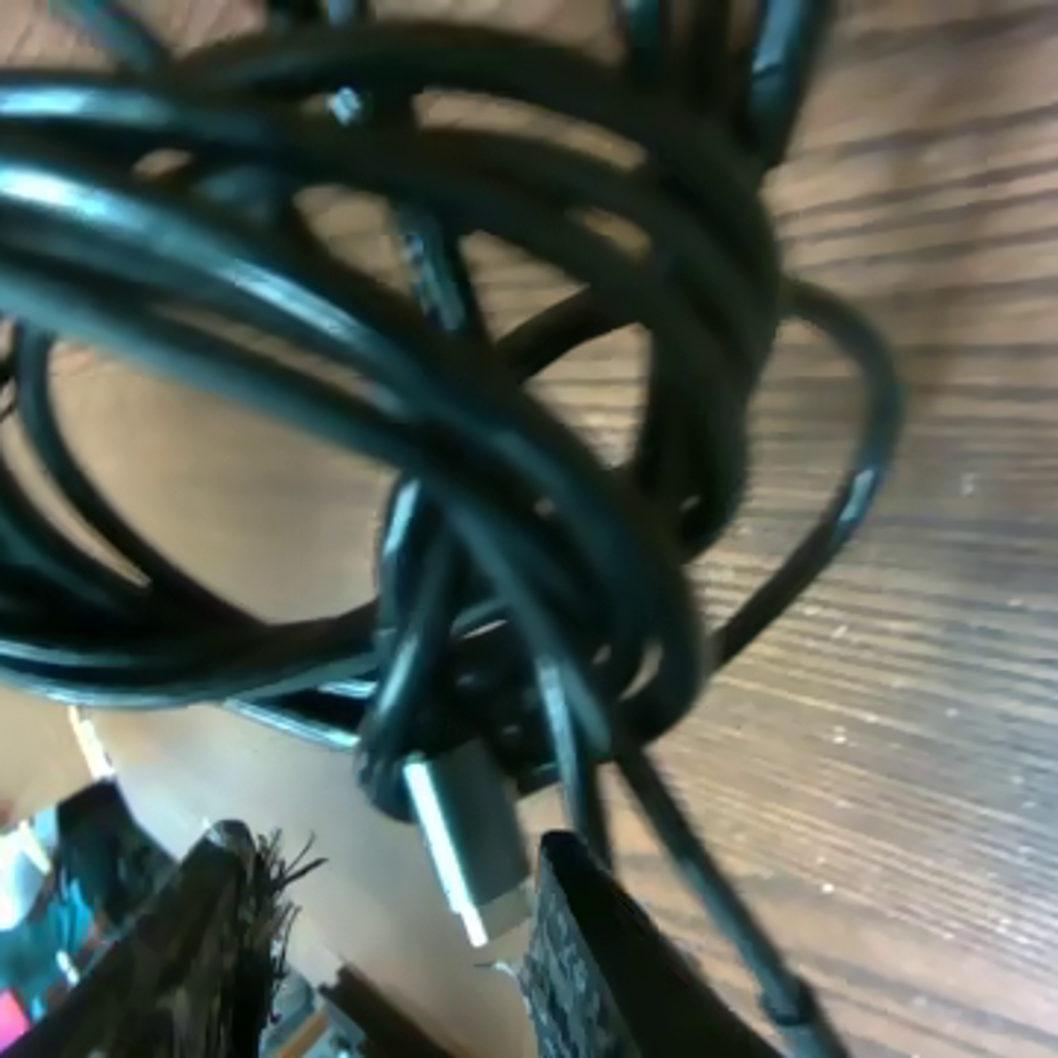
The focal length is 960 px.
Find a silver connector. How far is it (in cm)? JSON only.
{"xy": [459, 789], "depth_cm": 10.3}
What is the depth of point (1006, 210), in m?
0.123
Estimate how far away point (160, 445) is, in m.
0.402
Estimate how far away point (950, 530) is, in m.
0.147
